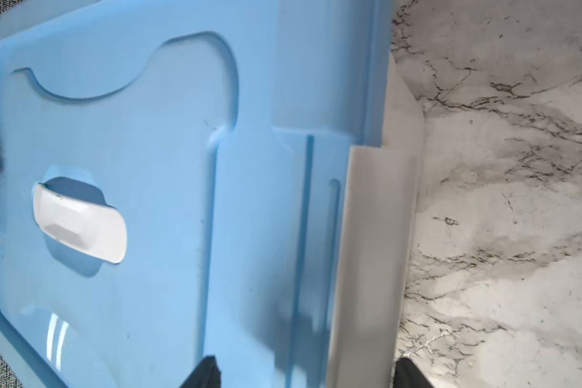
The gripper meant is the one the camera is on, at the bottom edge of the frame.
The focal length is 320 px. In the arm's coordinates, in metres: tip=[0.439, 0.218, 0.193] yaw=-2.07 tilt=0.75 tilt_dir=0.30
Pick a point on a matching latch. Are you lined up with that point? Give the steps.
Matching latch: at (373, 241)
Spot straight below the gripper: (303, 376)
Gap right in the image ≈ 0.021 m
Gap up in the image ≈ 0.038 m
Image right, in the arm's axes = (cos(yaw), sin(yaw)) = (cos(-2.07), sin(-2.07)) = (-0.479, -0.878)
Image up, in the arm's axes = (-sin(yaw), cos(yaw)) = (0.878, -0.479)
Move = gap right × image right + gap up × image up = 0.021 × (-0.479, -0.878) + 0.038 × (0.878, -0.479) = (0.023, -0.037) m
New position = tip + move = (0.439, 0.218) + (0.023, -0.037) = (0.462, 0.181) m
Distance to move = √(0.023² + (-0.037)²) = 0.044 m
Lined up (within 0.02 m)? 0.044 ≥ 0.02, so no
